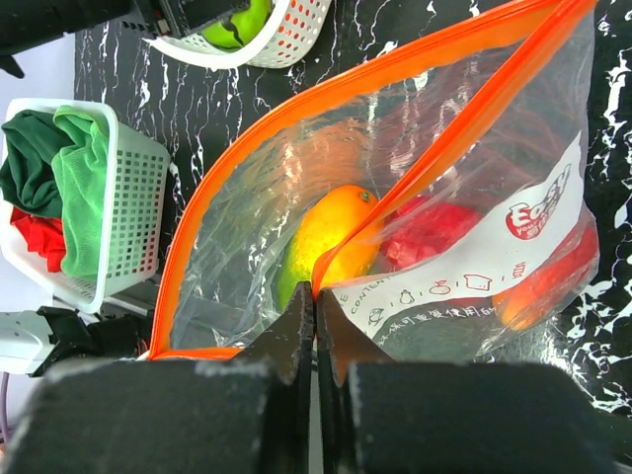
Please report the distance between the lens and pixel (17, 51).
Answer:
28.6 centimetres
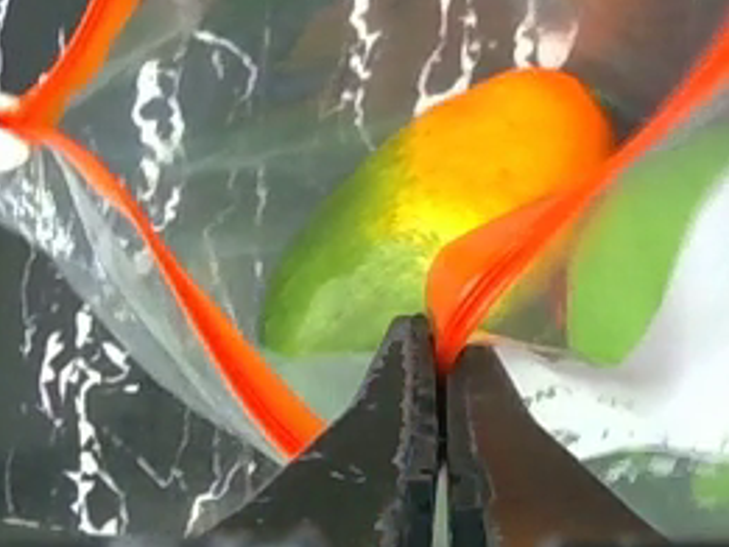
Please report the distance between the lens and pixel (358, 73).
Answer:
42.0 centimetres
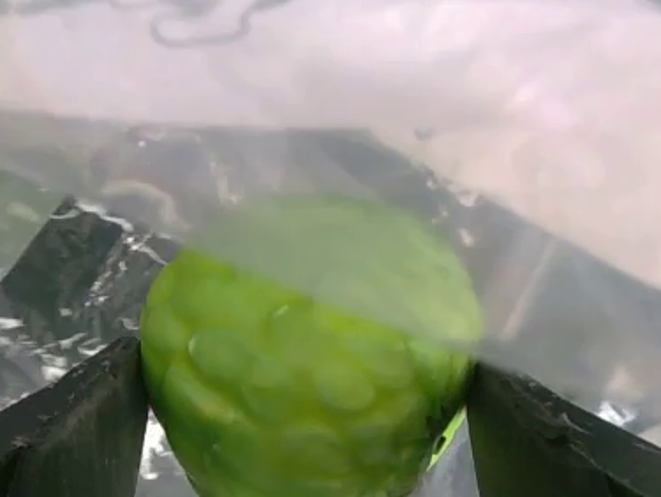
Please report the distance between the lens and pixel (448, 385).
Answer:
12.8 centimetres
